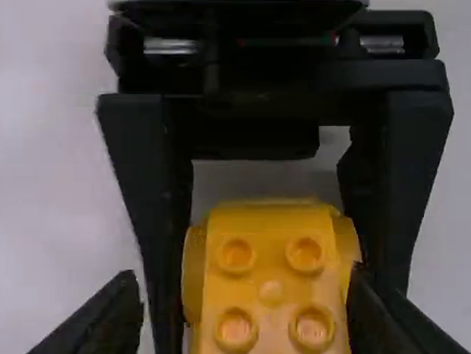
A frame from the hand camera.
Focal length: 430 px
how far is the hand from the yellow block near (272, 287) at the finger tips
Report lengths in centimeters. Number only.
1.2
